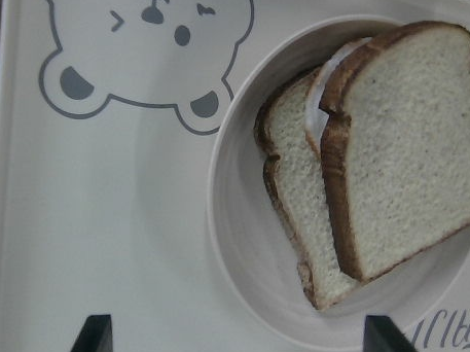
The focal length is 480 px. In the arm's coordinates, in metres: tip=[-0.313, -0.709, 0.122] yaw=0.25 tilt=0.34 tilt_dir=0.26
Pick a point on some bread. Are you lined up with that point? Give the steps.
Bread: at (404, 144)
Going straight down, the gripper lands at: (150, 243)
Gap right in the image ≈ 0.135 m
Gap up in the image ≈ 0.055 m
Image right, in the arm's axes = (cos(yaw), sin(yaw)) = (cos(0.25), sin(0.25)) = (0.969, 0.247)
Image up, in the arm's axes = (-sin(yaw), cos(yaw)) = (-0.247, 0.969)
Move = gap right × image right + gap up × image up = 0.135 × (0.969, 0.247) + 0.055 × (-0.247, 0.969) = (0.117, 0.087) m
New position = tip + move = (-0.313, -0.709) + (0.117, 0.087) = (-0.196, -0.622) m
Length of the move = √(0.117² + 0.087²) = 0.146 m
Lined up (within 0.02 m)? 0.146 ≥ 0.02, so no
